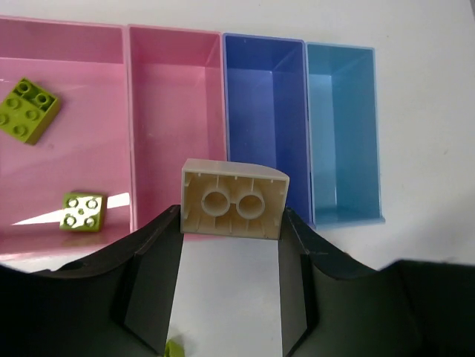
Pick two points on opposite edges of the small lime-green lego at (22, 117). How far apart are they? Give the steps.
True size ~ 4.8 cm
Edges: (11, 135), (42, 88)
Size in pixels = sqrt((42 - 11)**2 + (135 - 88)**2) = 56 px
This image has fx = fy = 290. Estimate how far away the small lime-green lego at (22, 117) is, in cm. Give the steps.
Distance from the camera = focal length * true size / size in pixels = 290 * 4.8 / 56 = 24.9 cm
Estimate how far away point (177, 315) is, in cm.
29.5
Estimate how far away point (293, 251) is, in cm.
8.8
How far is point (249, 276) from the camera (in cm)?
31.6
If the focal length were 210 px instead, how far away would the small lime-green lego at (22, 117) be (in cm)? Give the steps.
Distance from the camera = focal length * true size / size in pixels = 210 * 4.8 / 56 = 18.0 cm
